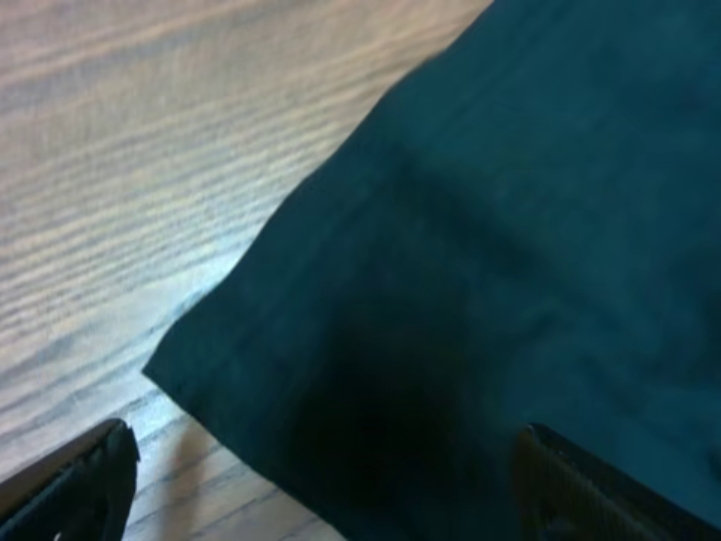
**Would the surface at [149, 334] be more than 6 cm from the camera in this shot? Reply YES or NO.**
YES

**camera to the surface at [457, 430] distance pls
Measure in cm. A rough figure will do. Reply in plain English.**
The photo places the surface at [457, 430] at a depth of 14 cm.

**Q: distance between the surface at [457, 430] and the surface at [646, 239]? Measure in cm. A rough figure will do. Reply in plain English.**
Taking depth into account, the surface at [457, 430] and the surface at [646, 239] are 9 cm apart.

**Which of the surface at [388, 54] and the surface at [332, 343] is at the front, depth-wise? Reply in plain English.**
Weighing the surface at [388, 54] against the surface at [332, 343] for camera distance, the nearer is the surface at [332, 343].

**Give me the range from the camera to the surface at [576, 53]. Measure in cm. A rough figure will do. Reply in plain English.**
As far as I can tell, the surface at [576, 53] is 17 cm from the camera.

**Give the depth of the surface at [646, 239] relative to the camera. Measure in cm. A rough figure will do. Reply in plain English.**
Looking through the camera, the surface at [646, 239] is about 16 cm away.

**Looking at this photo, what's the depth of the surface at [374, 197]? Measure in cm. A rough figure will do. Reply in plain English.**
The depth of the surface at [374, 197] is 15 cm.

